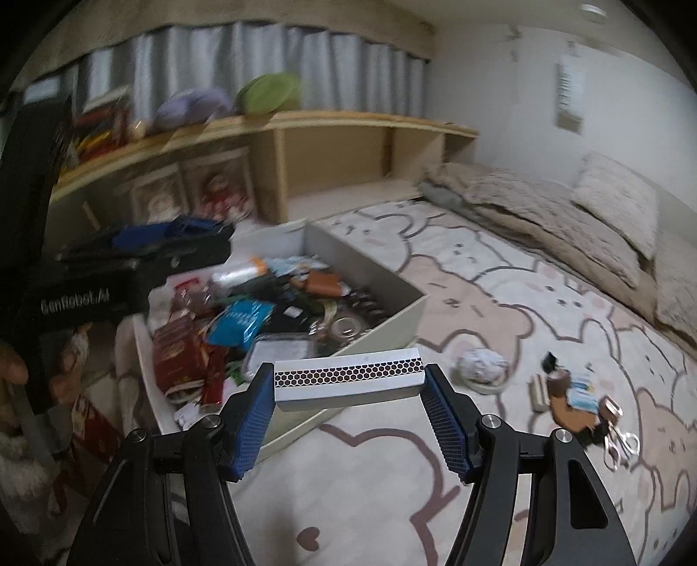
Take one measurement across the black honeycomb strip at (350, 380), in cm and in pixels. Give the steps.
Real size: about 2.2 cm
Opposite edges: (348, 355), (353, 406)
Size in pixels = sqrt((353 - 348)^2 + (406 - 355)^2) = 51 px
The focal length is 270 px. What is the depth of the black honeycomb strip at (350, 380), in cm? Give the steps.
Distance from the camera = focal length * real size / size in pixels = 270 * 2.2 / 51 = 11.6 cm
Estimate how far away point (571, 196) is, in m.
0.650
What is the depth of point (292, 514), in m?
0.196
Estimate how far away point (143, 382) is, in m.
0.294
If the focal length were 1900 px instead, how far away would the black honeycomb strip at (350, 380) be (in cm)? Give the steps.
Distance from the camera = focal length * real size / size in pixels = 1900 * 2.2 / 51 = 82.0 cm
